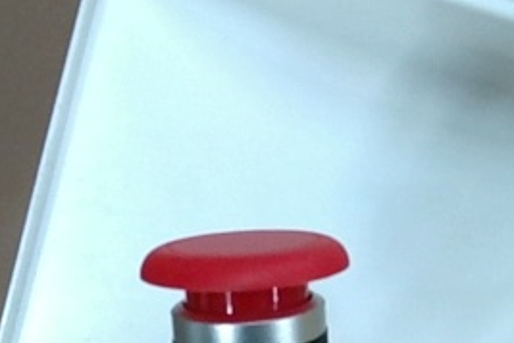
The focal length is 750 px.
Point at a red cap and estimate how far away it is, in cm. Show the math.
Location: (245, 261)
Endpoints: (141, 275), (328, 275)
Size in the image = 328 - 141 = 187 px
Real size ≈ 3.5 cm
Depth = focal length * real size / size in the image = 750 * 3.5 / 187 = 14.0 cm
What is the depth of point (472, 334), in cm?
25.7
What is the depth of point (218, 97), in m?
0.240
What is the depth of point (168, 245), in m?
0.148
